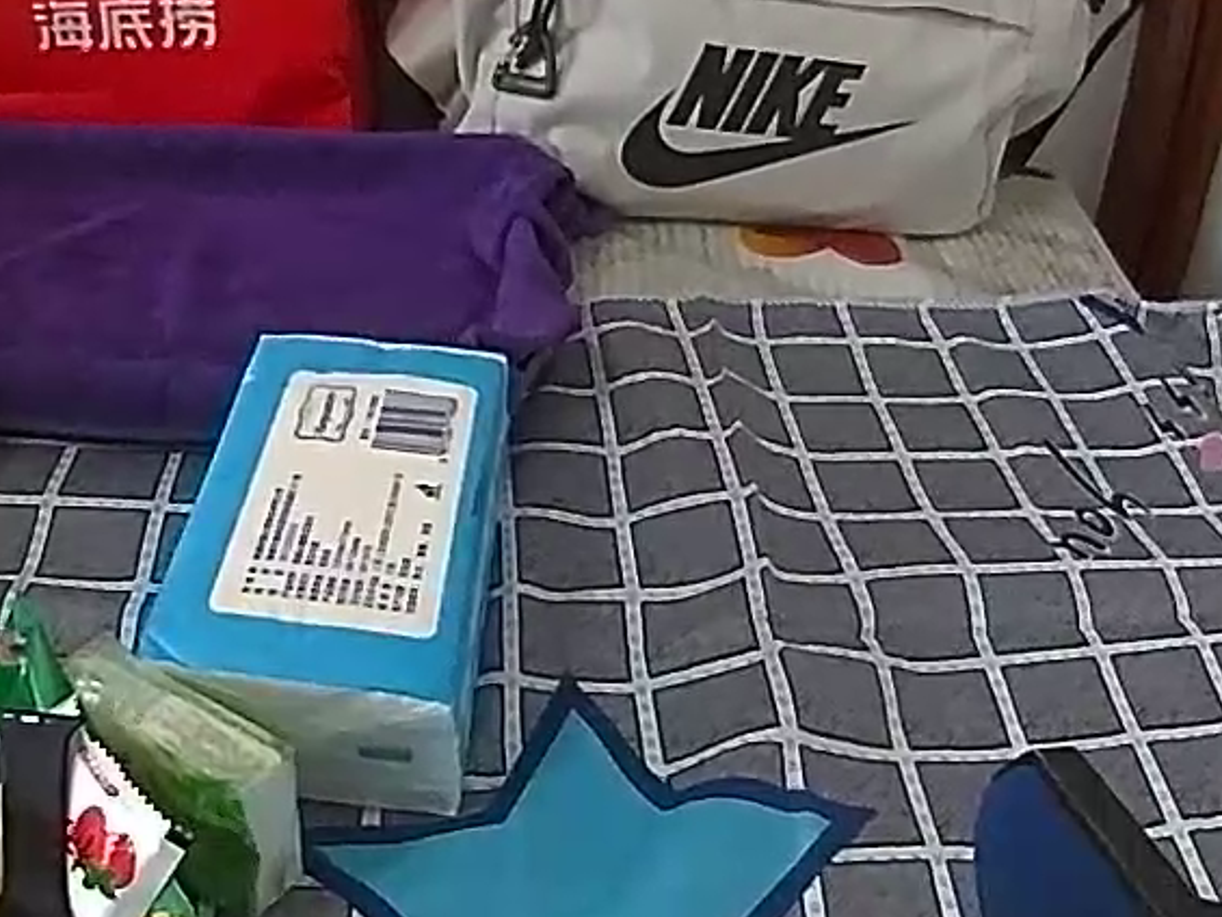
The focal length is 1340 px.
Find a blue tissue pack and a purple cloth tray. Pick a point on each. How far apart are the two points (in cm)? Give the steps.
Blue tissue pack: at (331, 572), depth ≈ 37.7 cm
Purple cloth tray: at (89, 277), depth ≈ 60.5 cm
Difference in the image plane ≈ 16.1 cm
Depth difference = 60.5 − 37.7 = 22.8 cm
Total distance = √(difference in the image plane² + depth difference²) = √(16.1² + 22.8²) = 27.9 cm
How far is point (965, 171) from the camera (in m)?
0.64
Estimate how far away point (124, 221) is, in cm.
64.2
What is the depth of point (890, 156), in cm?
62.6
